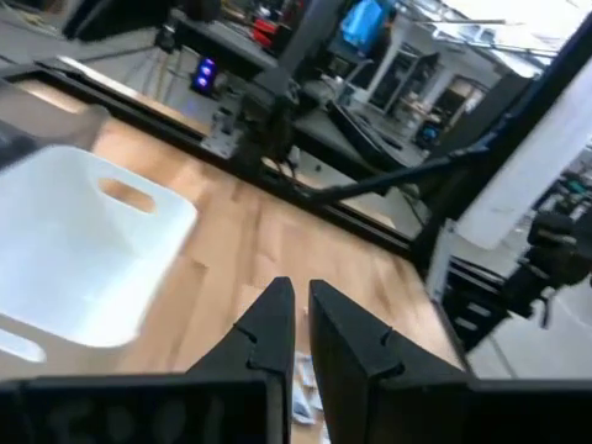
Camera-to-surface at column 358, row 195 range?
Close to 28 in.
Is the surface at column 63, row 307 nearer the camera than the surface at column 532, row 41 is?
yep
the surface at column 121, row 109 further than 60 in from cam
nope
